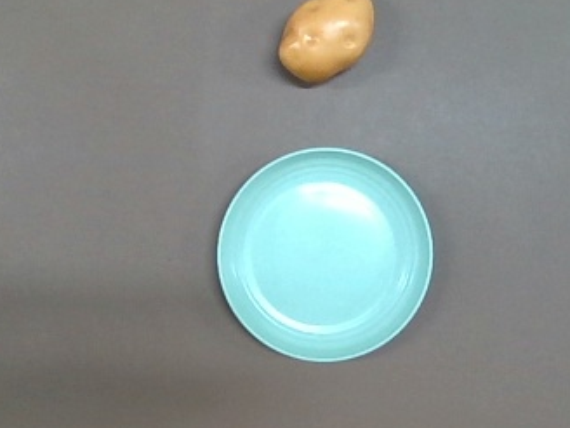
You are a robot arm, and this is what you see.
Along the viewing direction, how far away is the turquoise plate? It's roughly 0.635 metres from the lens.
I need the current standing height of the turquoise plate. I'd say 0.020 metres.
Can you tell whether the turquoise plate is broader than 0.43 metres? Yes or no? no
